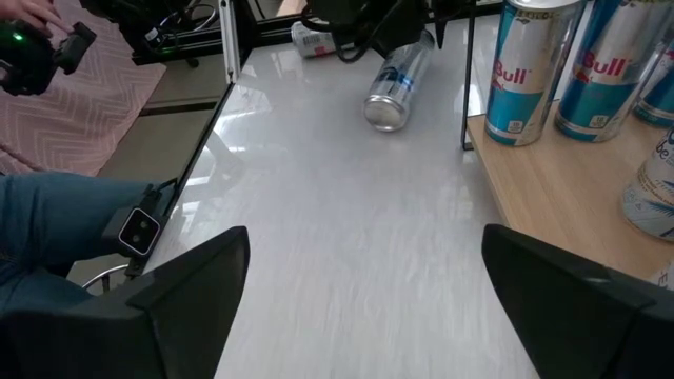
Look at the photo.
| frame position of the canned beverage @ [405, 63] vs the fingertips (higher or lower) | higher |
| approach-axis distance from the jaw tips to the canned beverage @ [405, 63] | 0.38 metres |
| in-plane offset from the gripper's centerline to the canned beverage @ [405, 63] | 0.08 metres right, 0.05 metres up |
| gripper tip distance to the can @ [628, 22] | 0.26 metres |
